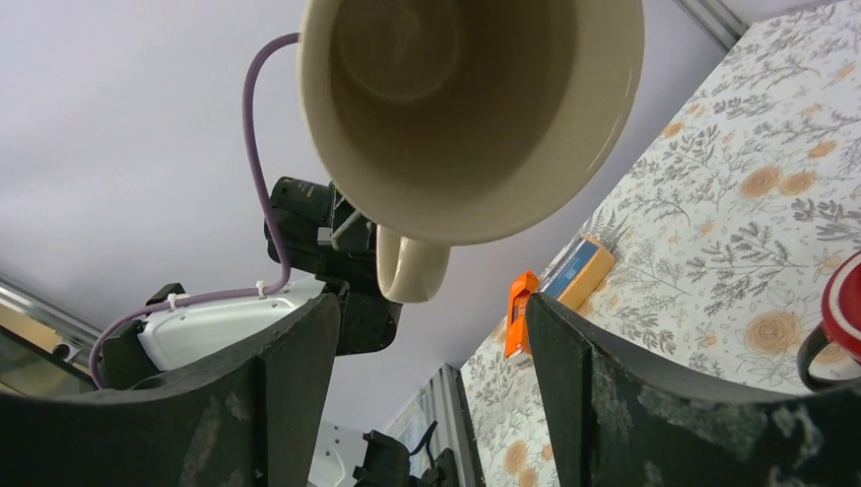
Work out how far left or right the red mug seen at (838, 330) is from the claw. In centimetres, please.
right by 21.8 centimetres
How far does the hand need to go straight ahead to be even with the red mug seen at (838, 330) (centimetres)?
3.5 centimetres
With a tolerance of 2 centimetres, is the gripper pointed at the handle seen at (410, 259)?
yep
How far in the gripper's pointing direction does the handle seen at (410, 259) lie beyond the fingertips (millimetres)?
20 millimetres
